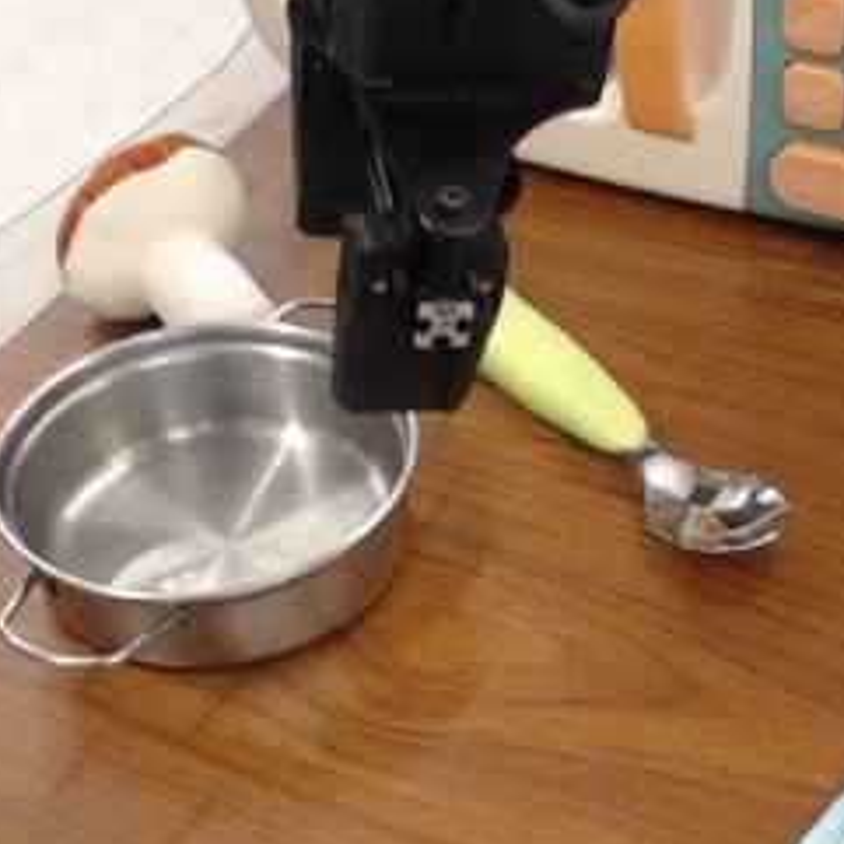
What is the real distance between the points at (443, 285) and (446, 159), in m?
0.022
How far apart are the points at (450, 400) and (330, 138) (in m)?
0.064
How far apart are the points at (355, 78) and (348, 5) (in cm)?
1.4
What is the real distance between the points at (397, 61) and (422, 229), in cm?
3.0
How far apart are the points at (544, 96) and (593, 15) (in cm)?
1.8
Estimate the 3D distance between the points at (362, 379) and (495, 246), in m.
0.039
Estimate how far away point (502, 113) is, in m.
0.387
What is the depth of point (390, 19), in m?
0.372
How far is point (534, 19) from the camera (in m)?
0.380
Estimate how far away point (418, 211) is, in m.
0.368
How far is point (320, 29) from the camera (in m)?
0.421
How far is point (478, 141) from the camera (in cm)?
38.1
